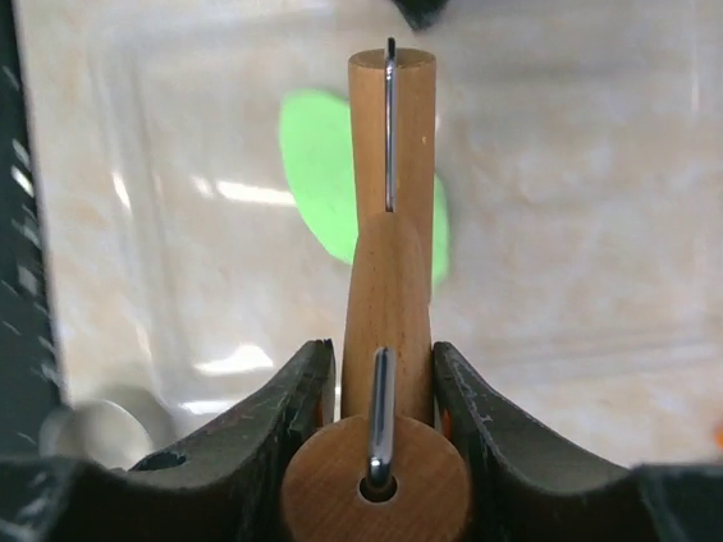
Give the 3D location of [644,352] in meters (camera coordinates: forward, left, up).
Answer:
(0.355, -0.188, -0.054)

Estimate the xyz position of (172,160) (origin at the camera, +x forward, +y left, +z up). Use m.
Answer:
(0.358, 0.119, 0.070)

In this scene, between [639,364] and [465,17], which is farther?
[639,364]

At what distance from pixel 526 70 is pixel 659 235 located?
0.136 metres

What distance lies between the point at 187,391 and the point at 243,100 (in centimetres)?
19.4

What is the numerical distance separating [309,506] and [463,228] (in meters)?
0.288

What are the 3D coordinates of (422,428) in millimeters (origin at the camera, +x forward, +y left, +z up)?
(88, -10, -25)

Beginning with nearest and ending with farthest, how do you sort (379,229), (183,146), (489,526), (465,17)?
(489,526) < (379,229) < (465,17) < (183,146)

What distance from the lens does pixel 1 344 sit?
0.378 m

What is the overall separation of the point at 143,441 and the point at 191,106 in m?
0.225

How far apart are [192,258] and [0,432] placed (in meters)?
0.181

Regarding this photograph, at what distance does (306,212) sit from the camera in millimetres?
356

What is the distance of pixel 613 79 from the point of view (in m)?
0.333

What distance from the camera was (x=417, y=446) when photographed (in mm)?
86

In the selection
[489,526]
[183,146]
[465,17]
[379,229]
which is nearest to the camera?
[489,526]

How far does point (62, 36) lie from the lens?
35.1 centimetres

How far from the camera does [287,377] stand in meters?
0.115

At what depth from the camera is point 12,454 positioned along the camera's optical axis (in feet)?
1.272

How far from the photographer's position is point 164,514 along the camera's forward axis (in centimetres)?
4.7

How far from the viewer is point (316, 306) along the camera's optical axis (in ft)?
1.195

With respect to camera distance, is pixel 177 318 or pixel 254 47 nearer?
pixel 254 47

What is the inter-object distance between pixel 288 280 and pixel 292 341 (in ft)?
0.135

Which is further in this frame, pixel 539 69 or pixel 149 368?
pixel 149 368
